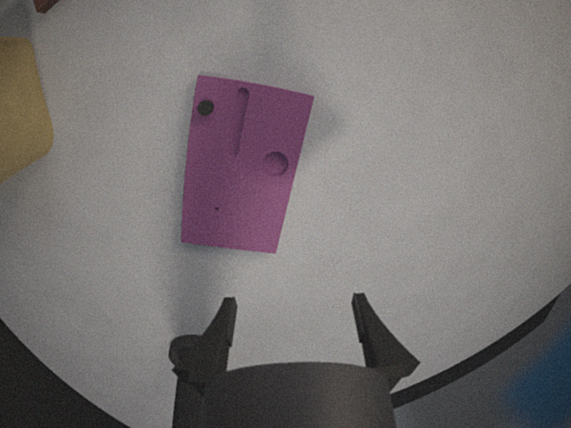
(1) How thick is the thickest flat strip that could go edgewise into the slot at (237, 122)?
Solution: around 11 millimetres
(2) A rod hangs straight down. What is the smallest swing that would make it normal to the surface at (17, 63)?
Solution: around 90 deg
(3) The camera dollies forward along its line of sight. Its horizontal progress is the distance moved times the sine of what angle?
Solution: around 28 deg
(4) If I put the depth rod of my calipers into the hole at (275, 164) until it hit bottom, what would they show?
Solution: around 5 millimetres
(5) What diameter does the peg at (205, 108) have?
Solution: around 13 millimetres
